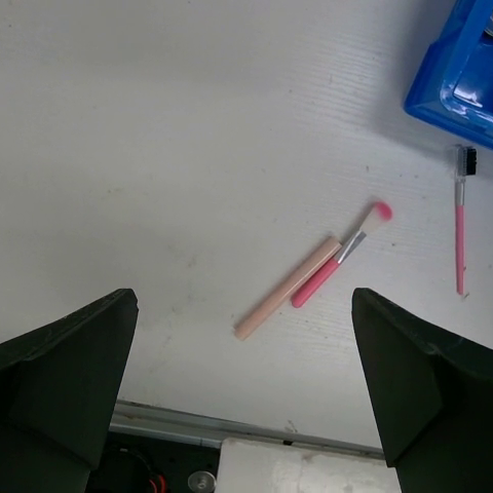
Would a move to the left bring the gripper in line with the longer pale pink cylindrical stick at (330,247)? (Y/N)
N
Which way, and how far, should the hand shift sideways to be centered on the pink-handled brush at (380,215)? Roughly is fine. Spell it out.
Right by one hundred fifteen millimetres
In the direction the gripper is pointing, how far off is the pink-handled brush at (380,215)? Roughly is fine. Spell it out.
One hundred sixty-six millimetres
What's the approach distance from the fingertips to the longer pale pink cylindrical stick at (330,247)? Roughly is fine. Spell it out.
One hundred forty-nine millimetres
